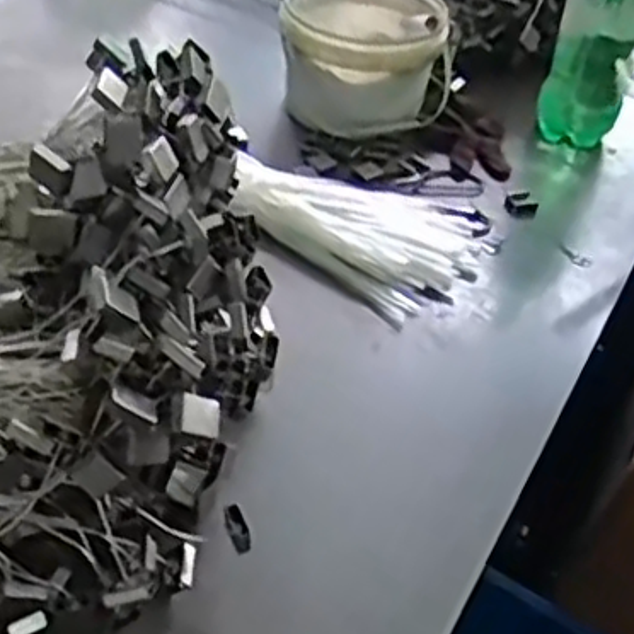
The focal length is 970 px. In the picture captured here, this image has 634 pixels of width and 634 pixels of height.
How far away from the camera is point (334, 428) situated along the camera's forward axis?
104.8 centimetres

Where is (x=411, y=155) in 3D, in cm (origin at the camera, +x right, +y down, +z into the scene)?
(12.2, -20.8, 126.8)

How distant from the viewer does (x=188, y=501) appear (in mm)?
743

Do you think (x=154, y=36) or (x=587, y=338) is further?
(x=154, y=36)

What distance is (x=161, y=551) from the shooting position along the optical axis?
0.711 metres

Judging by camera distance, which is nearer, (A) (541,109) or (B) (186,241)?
(B) (186,241)

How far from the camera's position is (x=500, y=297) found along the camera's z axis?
1.064 meters

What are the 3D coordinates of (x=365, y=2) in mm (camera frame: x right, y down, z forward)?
(67, -437, 1372)

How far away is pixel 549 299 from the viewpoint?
45.14 inches

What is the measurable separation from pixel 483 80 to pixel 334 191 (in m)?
0.407

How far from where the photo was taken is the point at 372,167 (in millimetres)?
1231

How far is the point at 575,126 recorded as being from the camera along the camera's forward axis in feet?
4.485

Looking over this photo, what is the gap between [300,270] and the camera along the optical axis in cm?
104.6

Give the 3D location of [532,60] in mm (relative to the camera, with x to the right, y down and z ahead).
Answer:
(332, -395, 1524)

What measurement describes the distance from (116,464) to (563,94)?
3.129ft

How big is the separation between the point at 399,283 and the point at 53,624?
531mm

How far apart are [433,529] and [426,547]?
0.89 inches

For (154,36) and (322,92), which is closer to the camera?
(322,92)

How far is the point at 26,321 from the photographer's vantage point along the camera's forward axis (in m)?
0.743

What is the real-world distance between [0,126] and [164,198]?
77.7cm

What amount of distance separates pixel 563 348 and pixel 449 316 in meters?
0.185

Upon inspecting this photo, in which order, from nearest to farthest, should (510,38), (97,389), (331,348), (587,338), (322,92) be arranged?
1. (97,389)
2. (331,348)
3. (587,338)
4. (322,92)
5. (510,38)

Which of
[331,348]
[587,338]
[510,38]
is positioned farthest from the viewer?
[510,38]
